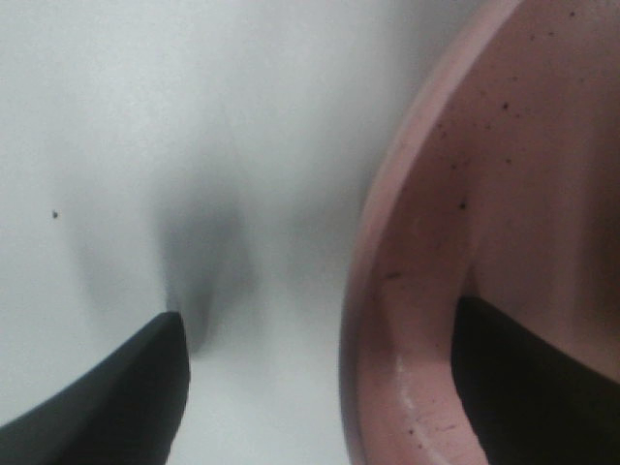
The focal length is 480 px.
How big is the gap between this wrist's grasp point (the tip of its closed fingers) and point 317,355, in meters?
0.014

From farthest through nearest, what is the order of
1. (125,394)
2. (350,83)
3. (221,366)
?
(221,366)
(350,83)
(125,394)

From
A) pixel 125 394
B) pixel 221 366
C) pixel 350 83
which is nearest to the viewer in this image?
pixel 125 394

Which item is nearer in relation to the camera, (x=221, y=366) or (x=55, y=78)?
(x=55, y=78)

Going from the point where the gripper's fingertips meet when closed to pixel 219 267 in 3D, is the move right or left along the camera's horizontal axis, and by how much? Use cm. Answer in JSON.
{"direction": "left", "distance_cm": 2.3}

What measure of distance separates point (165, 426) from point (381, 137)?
0.259ft

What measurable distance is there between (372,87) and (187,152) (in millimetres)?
44

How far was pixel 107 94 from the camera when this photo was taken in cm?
10.5

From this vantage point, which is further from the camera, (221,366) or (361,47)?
(221,366)

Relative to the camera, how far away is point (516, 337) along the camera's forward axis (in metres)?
0.096

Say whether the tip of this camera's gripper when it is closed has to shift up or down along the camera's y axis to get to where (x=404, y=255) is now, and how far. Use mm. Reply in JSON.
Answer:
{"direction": "up", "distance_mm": 22}

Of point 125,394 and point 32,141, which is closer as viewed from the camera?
point 125,394

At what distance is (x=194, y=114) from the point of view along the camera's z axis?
0.107m

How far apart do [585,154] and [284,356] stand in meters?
0.089

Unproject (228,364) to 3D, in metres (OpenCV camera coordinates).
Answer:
(-0.022, 0.041, 0.132)

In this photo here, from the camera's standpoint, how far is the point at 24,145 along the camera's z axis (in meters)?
0.108

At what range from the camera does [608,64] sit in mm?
102

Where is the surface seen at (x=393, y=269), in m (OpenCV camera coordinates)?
(0.019, 0.013, 0.111)

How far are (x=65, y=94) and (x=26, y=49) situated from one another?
0.011 m

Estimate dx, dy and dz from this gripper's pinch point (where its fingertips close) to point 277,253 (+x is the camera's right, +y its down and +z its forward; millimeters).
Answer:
(-8, -22, 0)

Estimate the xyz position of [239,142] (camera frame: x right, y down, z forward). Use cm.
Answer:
(-1.6, -1.6, 11.0)

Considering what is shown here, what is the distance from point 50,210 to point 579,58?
121 millimetres

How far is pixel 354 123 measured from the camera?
0.110 meters

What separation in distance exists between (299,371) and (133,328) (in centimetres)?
4.6

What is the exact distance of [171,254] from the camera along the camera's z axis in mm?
119

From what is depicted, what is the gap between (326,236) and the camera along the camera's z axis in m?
0.120

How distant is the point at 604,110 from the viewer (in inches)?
4.16
